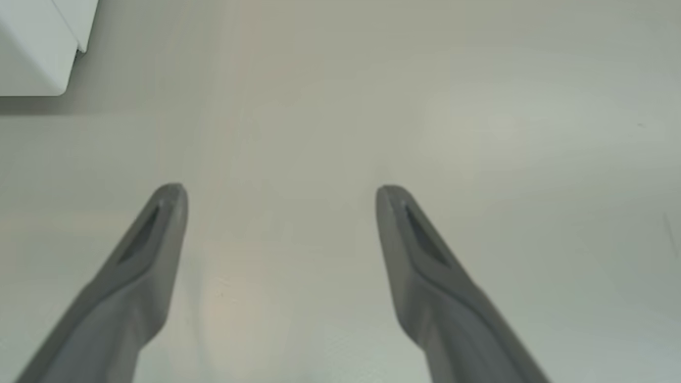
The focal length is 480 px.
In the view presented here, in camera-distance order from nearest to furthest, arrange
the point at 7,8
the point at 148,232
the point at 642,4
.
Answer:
the point at 148,232 → the point at 7,8 → the point at 642,4

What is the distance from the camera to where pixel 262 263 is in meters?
0.303

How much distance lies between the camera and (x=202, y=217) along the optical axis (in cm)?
31.2

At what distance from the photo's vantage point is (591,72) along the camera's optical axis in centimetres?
39.2

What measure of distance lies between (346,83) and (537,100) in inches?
5.41

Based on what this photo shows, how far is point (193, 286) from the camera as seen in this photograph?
291 mm

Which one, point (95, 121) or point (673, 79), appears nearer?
point (95, 121)

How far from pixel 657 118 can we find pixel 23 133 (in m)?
0.458

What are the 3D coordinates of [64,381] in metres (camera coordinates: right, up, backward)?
(-0.038, -0.026, -0.061)

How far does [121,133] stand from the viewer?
334 mm

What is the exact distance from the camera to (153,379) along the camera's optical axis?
0.265 metres

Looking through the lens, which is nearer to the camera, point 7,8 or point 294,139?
point 7,8

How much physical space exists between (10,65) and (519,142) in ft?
1.111

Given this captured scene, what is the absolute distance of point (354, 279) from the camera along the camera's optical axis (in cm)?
30.4

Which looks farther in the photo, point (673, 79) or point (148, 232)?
point (673, 79)

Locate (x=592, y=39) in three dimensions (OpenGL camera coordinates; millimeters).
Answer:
(190, 118, -407)

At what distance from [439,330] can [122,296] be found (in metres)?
0.055

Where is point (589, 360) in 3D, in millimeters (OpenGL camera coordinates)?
(137, -95, -296)

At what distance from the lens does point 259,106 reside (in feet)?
1.165

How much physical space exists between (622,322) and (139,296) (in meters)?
0.306

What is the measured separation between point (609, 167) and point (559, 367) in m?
0.143

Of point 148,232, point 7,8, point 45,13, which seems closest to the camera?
point 148,232

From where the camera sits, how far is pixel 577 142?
362 millimetres
